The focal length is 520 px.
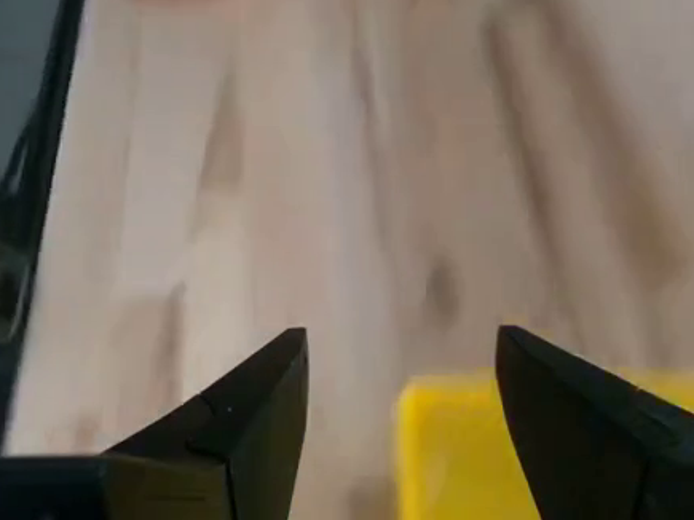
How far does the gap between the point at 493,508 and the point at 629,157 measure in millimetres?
246

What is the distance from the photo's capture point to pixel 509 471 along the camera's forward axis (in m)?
0.266

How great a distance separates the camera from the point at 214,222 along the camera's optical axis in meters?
0.343

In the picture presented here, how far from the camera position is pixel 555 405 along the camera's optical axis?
0.079 meters

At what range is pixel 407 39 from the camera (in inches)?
16.04

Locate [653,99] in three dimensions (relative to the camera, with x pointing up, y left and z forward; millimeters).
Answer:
(117, -224, 369)

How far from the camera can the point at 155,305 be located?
12.55 inches

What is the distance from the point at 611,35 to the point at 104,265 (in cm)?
41.0

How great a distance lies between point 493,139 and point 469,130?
0.018 metres

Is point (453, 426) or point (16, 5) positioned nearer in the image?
point (453, 426)

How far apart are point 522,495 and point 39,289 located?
0.308 metres

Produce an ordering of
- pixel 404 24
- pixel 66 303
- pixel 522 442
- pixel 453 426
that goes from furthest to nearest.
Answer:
pixel 404 24 > pixel 66 303 > pixel 453 426 > pixel 522 442

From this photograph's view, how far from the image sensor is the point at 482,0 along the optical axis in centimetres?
42.2

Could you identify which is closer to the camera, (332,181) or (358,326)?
(358,326)

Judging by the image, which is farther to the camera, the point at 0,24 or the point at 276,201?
the point at 0,24

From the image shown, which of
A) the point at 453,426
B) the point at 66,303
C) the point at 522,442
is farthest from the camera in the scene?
the point at 66,303

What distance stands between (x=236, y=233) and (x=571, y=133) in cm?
24.2

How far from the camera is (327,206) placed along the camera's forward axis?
344mm

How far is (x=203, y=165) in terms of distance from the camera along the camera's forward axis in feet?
1.195

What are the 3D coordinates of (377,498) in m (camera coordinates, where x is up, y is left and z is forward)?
(-0.123, -0.016, 0.266)

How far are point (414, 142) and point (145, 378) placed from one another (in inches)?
9.11

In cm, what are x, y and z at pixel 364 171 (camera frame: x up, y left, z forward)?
(6.1, -1.2, 35.5)

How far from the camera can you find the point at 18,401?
0.297 metres
